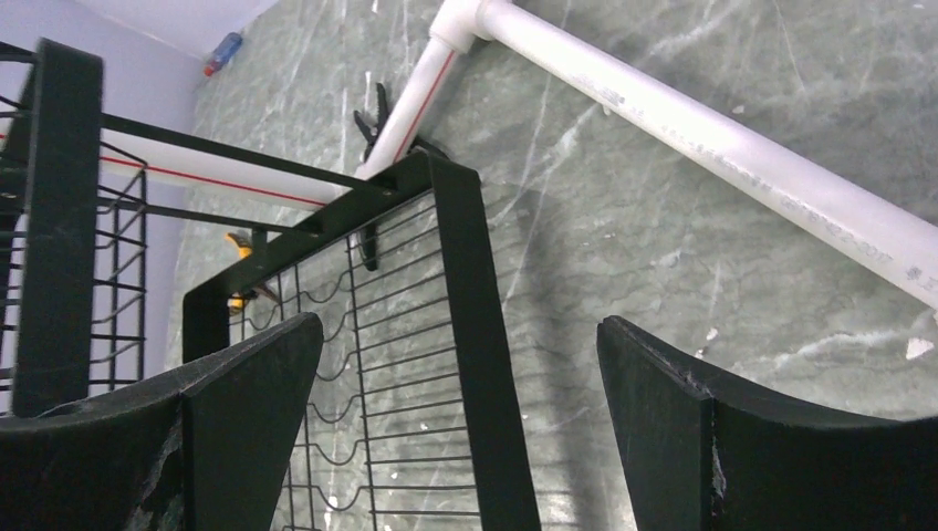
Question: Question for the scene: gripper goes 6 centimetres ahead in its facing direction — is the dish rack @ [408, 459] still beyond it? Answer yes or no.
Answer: No.

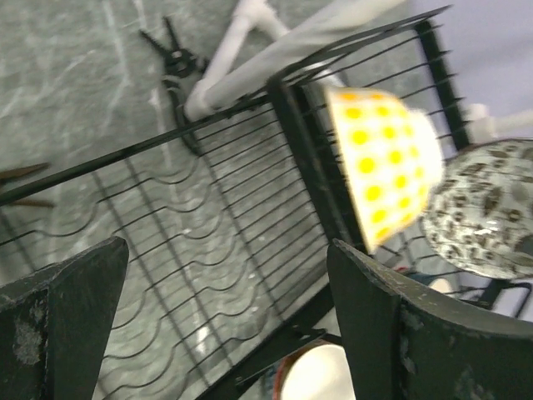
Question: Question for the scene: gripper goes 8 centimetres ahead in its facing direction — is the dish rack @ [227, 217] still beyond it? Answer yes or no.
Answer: Yes.

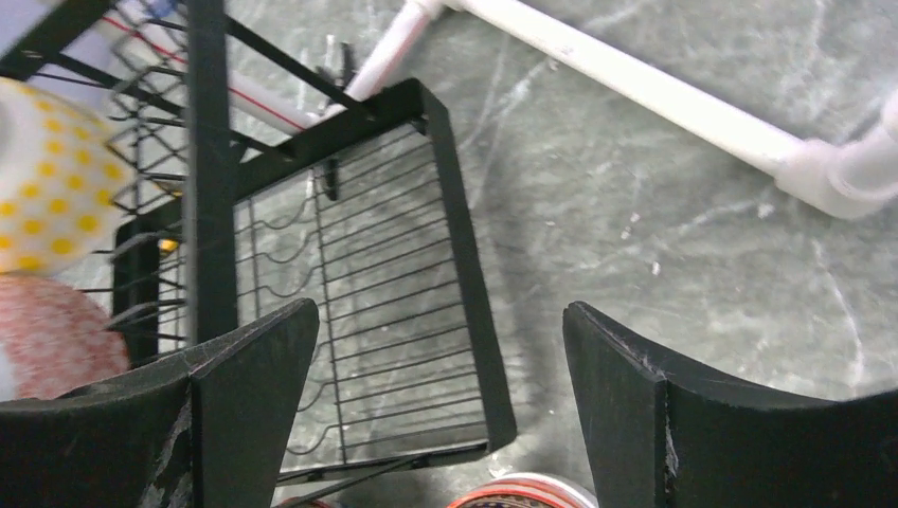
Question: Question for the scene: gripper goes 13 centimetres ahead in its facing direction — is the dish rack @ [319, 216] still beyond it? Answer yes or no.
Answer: Yes.

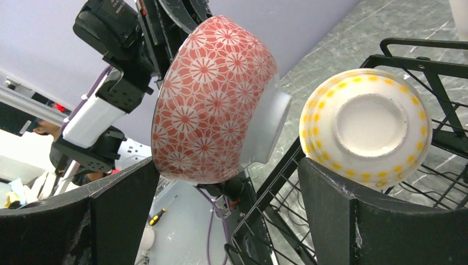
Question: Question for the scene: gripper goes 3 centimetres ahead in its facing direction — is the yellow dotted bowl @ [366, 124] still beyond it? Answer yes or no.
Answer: Yes.

